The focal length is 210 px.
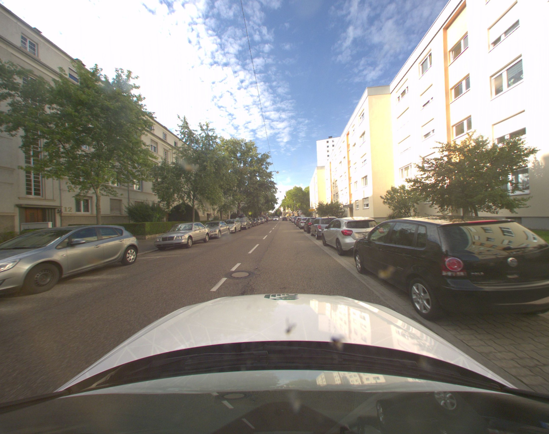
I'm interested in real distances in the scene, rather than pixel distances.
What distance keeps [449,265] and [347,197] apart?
115ft

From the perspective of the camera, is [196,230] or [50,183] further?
[50,183]

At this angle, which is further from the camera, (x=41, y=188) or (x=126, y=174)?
(x=41, y=188)

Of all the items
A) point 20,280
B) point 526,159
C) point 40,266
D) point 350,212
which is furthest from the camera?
point 350,212

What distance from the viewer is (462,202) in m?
9.45

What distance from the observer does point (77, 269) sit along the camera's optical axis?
5.45 m

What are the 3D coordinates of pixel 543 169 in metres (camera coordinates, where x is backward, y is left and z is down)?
(-9.48, -12.24, -2.12)

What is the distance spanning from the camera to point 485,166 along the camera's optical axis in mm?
8158

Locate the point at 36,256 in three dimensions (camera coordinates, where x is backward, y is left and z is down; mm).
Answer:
(-4554, 5361, 894)

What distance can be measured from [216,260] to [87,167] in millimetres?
8392

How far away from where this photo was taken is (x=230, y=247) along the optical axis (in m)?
10.4

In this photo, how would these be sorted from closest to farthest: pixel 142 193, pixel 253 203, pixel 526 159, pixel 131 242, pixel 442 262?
1. pixel 442 262
2. pixel 131 242
3. pixel 526 159
4. pixel 142 193
5. pixel 253 203

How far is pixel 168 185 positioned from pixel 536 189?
26.2m

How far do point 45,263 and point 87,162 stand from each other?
33.9 ft

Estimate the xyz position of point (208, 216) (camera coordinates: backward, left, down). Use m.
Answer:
(-51.28, 17.51, 0.20)

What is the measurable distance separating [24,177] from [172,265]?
17.7 meters

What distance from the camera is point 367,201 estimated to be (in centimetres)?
2647

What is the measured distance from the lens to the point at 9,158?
13875 mm

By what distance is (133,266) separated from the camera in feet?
22.1

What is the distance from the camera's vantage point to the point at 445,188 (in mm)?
10078

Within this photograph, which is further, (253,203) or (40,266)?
(253,203)

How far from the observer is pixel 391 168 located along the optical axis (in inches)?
929

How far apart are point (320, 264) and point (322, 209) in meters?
40.6
